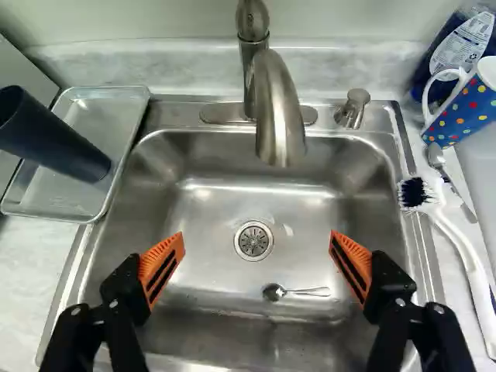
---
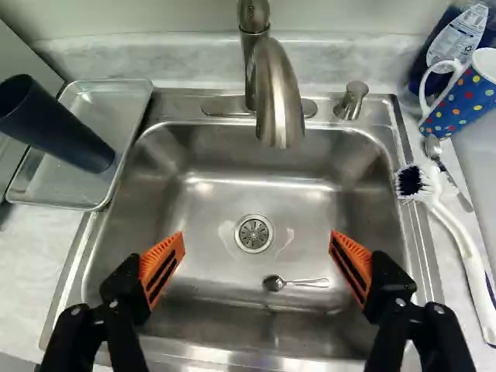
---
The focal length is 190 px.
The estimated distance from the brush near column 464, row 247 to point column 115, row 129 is 71.2 cm.
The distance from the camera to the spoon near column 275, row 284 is 48.8 cm.
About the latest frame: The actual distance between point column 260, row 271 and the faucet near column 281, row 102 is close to 44.6 cm.
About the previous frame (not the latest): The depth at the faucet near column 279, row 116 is 16.9 cm.
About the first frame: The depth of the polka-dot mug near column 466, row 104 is 27.9 cm.
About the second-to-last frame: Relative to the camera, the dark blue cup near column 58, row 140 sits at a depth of 28.3 cm.
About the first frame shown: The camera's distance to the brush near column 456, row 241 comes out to 29.6 cm.
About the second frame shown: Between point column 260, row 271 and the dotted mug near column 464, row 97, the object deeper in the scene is point column 260, row 271.
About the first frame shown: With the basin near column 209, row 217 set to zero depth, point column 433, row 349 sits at -47.2 cm.
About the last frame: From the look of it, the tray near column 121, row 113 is 43.8 cm from the camera.
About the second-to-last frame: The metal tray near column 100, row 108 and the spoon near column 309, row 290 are 69.4 cm apart.
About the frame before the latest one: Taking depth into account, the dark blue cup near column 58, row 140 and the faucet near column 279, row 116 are 34.9 cm apart.
